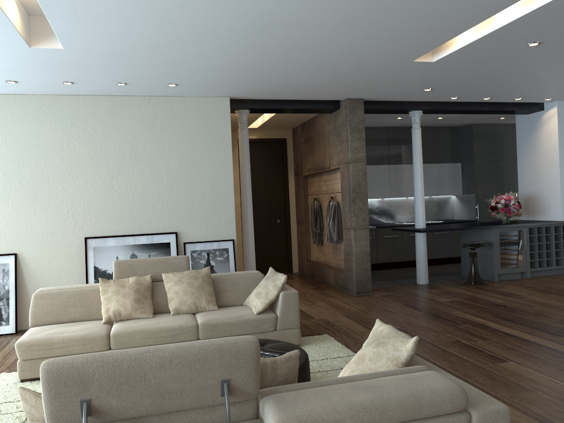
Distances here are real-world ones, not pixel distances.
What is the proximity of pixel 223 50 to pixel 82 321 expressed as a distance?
3.01m

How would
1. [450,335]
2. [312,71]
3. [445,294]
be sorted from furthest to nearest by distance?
[445,294] → [312,71] → [450,335]

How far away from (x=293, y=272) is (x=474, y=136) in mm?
4880

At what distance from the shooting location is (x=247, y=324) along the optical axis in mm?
4704

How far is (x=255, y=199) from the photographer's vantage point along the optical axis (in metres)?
10.1

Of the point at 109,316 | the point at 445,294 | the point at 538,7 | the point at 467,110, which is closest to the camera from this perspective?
the point at 538,7

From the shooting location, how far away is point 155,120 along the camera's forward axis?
6.62m

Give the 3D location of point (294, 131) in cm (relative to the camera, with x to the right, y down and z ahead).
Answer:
(26, -164, 1000)

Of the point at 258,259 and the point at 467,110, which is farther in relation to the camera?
the point at 258,259

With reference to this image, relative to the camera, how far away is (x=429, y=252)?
10.3 meters

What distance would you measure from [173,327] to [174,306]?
41 centimetres

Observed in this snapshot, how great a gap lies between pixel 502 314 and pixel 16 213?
242 inches

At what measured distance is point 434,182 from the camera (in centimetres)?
1078

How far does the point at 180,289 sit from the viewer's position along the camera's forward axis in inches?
196

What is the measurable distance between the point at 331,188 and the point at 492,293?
9.90ft

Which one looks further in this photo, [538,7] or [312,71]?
[312,71]

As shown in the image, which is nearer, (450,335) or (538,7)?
(538,7)

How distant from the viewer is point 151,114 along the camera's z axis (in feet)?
21.7

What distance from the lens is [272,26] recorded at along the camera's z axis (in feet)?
13.9

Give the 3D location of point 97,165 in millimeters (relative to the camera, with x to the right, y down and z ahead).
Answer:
(-2425, -605, 6429)

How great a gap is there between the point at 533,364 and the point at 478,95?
4.70m

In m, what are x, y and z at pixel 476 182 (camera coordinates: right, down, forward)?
(4.22, -0.63, 10.58)

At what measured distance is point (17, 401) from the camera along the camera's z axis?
3784 mm
